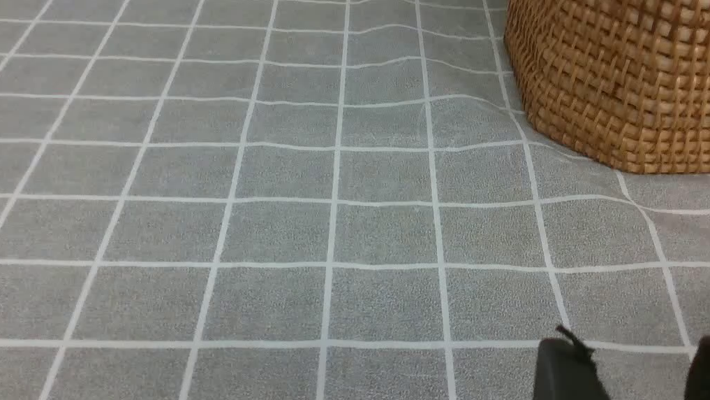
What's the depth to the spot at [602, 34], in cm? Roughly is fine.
29 cm.
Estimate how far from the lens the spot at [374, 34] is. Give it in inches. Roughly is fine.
16 in.
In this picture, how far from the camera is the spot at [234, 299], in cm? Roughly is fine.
26 cm.
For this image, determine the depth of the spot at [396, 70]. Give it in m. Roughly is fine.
0.37 m.
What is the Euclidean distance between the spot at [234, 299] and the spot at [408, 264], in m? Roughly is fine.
0.07 m.
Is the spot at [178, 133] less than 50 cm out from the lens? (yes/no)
Yes.
